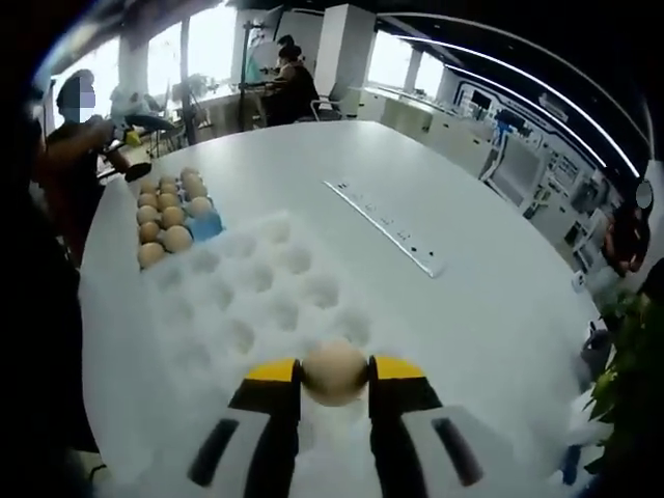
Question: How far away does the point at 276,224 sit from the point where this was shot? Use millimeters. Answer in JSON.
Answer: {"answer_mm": 292}

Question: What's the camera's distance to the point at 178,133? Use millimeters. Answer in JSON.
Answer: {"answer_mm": 1532}

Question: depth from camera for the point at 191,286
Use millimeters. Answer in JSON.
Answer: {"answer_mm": 208}

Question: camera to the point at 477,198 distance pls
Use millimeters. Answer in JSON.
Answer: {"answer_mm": 543}

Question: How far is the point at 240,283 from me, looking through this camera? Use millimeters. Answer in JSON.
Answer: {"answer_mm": 223}

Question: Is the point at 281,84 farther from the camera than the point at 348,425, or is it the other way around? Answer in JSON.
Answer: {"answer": "point at 281,84"}

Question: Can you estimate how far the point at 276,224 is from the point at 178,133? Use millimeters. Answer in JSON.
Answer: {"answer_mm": 2291}

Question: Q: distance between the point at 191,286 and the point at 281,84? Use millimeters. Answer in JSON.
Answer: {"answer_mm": 2098}

